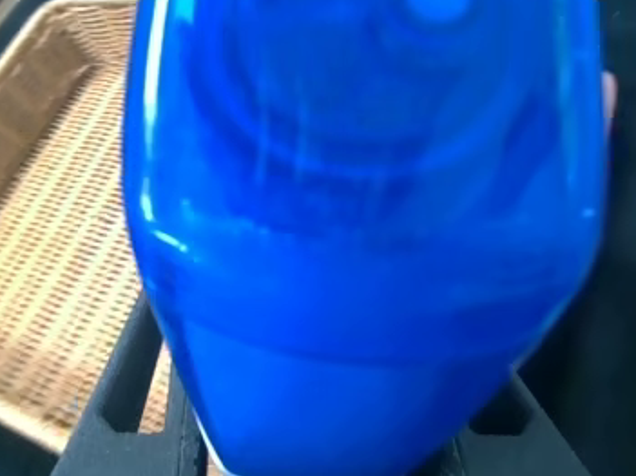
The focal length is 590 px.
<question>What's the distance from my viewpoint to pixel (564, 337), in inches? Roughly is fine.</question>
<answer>11 in</answer>
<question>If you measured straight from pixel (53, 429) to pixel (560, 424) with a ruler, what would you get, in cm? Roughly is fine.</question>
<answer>23 cm</answer>
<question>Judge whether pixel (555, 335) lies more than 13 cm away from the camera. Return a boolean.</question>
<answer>True</answer>
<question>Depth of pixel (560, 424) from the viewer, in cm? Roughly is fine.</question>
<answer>27 cm</answer>
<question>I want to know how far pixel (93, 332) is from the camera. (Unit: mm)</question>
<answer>353 mm</answer>
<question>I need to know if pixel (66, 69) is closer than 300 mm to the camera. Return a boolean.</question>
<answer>False</answer>
